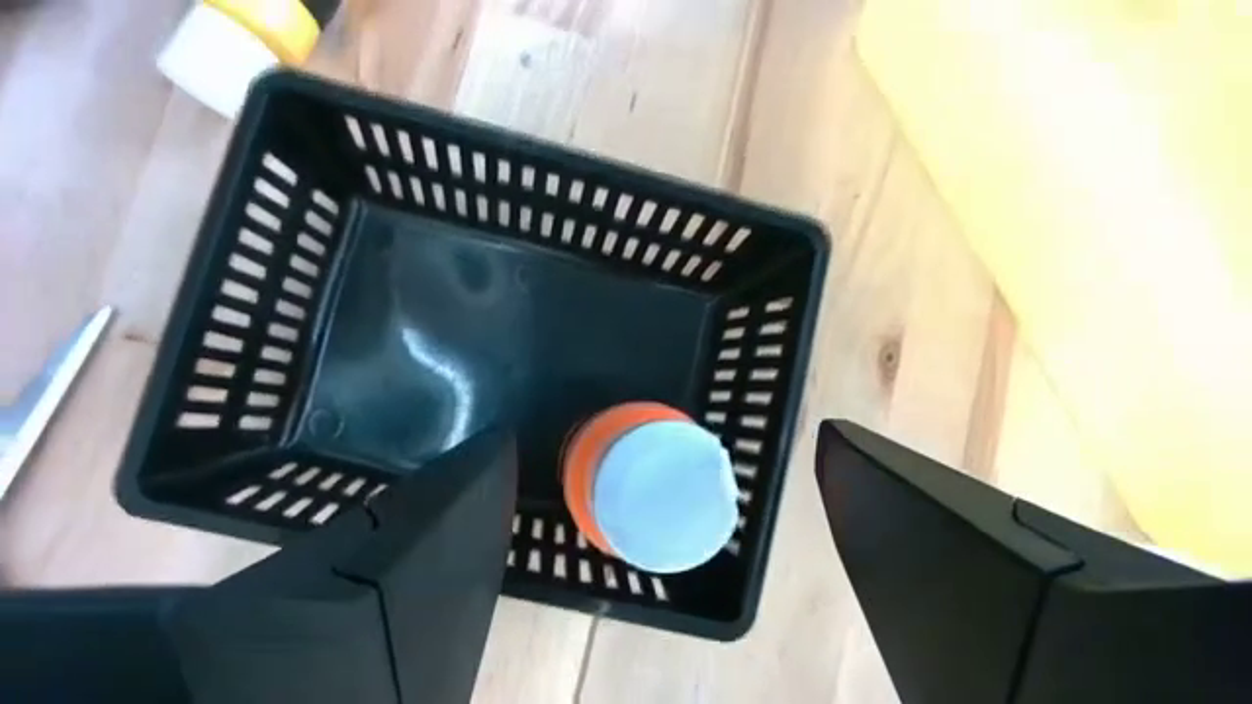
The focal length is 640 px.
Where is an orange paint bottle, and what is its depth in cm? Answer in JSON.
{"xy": [652, 489], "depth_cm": 11.2}
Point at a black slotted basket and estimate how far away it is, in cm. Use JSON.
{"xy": [292, 255], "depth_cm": 18.3}
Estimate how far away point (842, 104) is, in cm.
23.7
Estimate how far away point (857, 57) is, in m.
0.240
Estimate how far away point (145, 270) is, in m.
0.198
